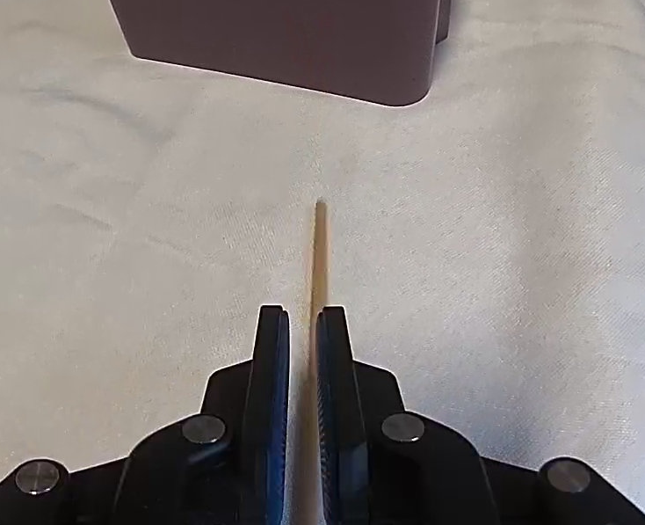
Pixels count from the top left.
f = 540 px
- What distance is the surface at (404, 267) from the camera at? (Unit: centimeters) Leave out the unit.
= 19.6
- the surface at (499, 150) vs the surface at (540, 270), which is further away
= surface at (499, 150)
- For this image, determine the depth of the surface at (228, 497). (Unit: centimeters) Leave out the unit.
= 8.0
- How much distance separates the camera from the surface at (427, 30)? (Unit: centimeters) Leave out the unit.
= 21.1
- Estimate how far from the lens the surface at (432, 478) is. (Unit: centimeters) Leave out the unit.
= 7.4
